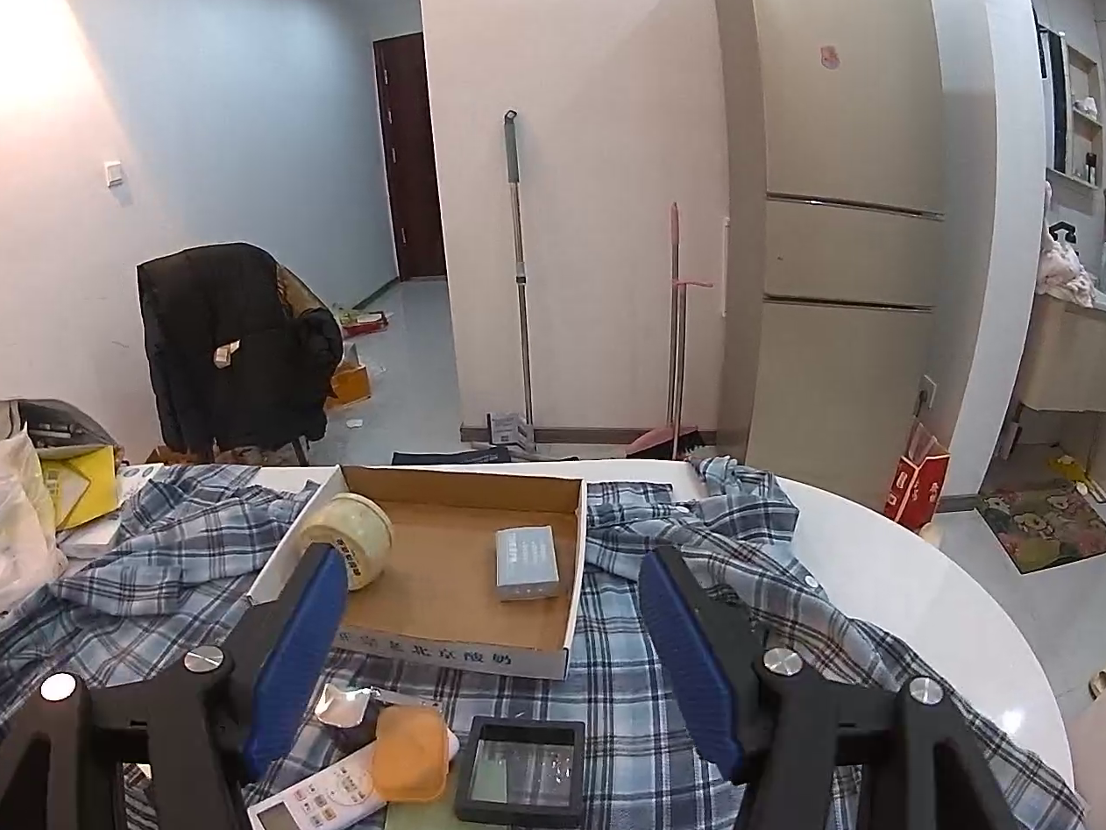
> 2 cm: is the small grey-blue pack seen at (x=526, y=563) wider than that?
yes
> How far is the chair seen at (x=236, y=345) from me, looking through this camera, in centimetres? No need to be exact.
148 cm
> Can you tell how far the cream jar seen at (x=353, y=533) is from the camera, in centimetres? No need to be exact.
39 cm
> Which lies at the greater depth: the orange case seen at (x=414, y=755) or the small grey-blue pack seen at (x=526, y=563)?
the small grey-blue pack
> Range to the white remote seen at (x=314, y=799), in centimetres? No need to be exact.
24 cm
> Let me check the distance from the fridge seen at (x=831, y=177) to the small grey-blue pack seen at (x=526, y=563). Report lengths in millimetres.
1161 mm
